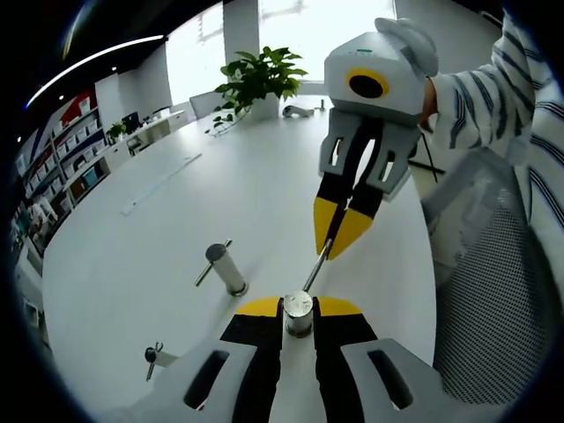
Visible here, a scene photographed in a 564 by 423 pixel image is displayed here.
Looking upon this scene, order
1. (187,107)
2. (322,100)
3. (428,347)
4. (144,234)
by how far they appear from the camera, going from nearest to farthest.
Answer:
(428,347) → (144,234) → (322,100) → (187,107)

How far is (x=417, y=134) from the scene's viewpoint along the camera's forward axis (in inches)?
4.52

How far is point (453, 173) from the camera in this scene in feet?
0.725

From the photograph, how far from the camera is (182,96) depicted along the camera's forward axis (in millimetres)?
2666

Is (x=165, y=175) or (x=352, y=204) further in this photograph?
(x=165, y=175)

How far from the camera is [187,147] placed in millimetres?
574

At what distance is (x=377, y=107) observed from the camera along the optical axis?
0.365 ft

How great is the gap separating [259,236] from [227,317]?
11.5 cm

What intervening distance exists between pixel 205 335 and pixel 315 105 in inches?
48.64

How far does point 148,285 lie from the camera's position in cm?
18.0

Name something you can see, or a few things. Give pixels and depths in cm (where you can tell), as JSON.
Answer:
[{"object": "thin cotter pin", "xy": [317, 264]}, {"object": "mesh chair", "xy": [493, 292]}, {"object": "upright metal pin", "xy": [299, 314], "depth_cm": 11.1}, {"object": "potted plant", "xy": [261, 79], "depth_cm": 61.1}]

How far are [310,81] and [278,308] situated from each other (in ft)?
8.340

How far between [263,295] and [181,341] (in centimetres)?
10.8

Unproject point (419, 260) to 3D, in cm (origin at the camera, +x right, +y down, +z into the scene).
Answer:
(16.1, 5.9, 19.8)

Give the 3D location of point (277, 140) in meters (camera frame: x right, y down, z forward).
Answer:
(-0.054, -0.221, 0.521)

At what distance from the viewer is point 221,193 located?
32.6 centimetres

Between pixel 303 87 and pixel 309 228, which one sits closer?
pixel 309 228

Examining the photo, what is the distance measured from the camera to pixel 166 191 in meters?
0.351
